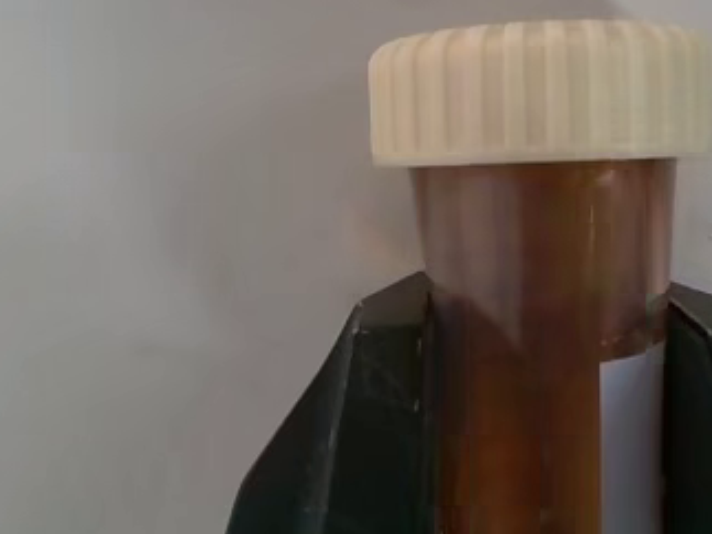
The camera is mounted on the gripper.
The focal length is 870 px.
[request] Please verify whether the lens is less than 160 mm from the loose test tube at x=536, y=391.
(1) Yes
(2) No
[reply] (1) Yes
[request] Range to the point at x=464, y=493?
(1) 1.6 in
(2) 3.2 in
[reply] (2) 3.2 in
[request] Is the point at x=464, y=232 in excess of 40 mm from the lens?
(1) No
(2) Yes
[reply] (2) Yes
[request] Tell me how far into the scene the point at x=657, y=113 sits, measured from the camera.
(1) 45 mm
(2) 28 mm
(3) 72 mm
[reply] (3) 72 mm
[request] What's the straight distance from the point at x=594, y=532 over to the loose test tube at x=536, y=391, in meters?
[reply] 0.015 m
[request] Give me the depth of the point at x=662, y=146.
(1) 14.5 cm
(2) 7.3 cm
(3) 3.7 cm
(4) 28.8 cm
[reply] (2) 7.3 cm
